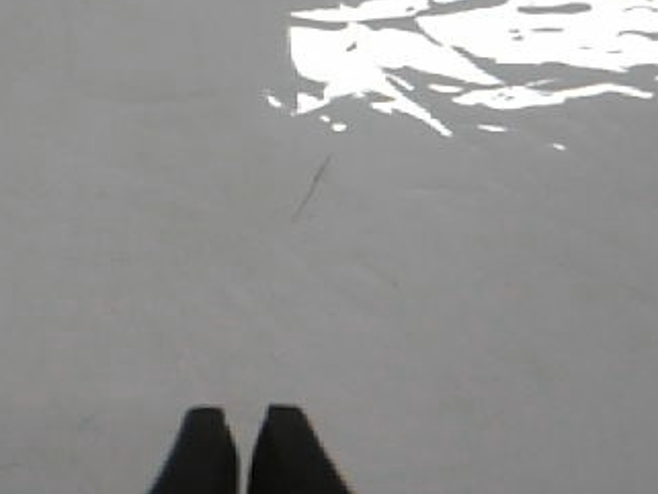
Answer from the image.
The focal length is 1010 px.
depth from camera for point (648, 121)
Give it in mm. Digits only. 225
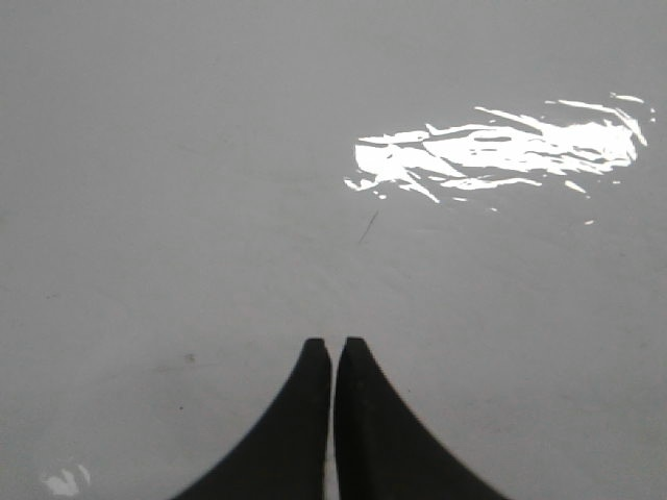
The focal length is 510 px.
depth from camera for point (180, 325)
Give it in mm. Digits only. 209
